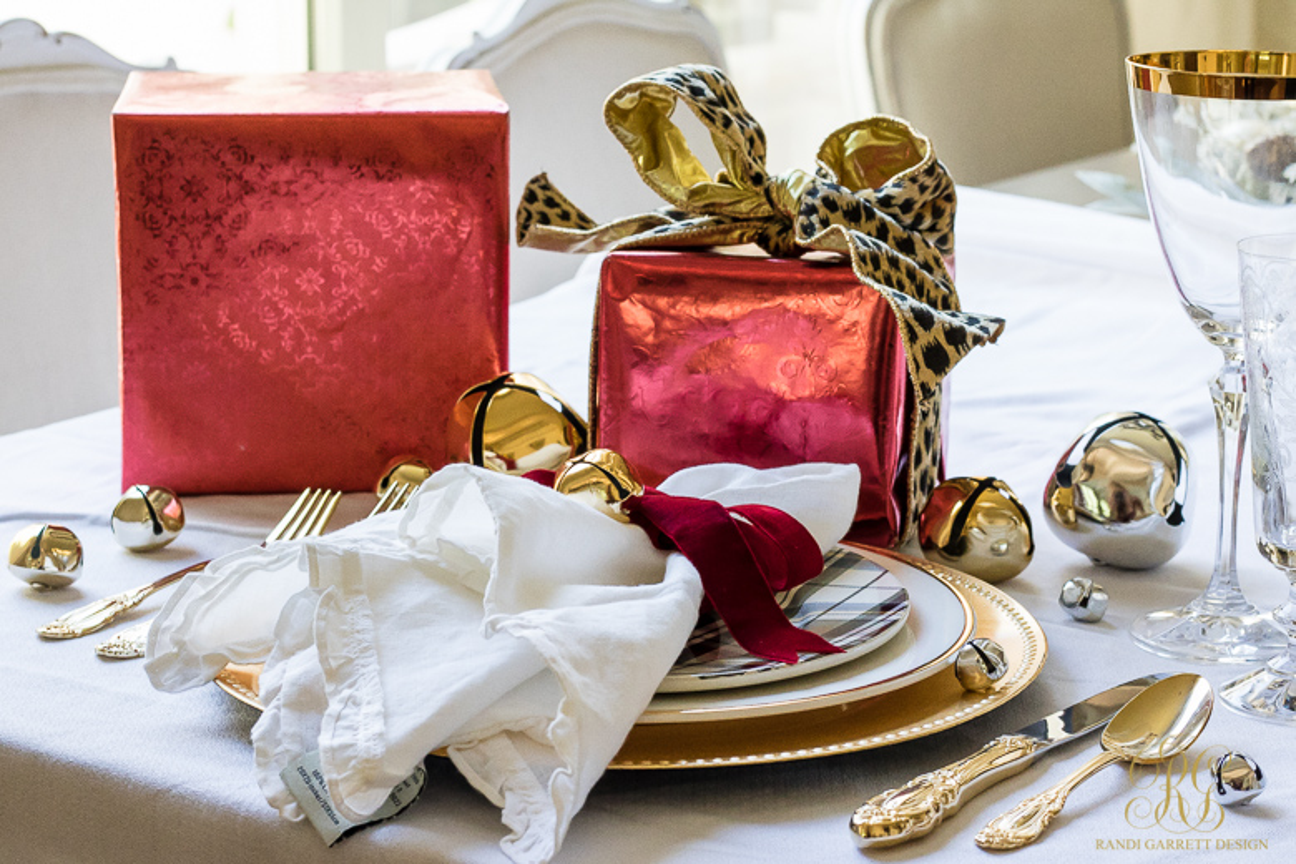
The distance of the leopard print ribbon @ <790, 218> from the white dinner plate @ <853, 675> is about 12.6 inches.
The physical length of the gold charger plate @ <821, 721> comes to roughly 12.4 inches.
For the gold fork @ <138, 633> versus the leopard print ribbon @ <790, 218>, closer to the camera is the gold fork.
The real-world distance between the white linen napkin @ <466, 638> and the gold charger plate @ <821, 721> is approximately 5.5 inches.
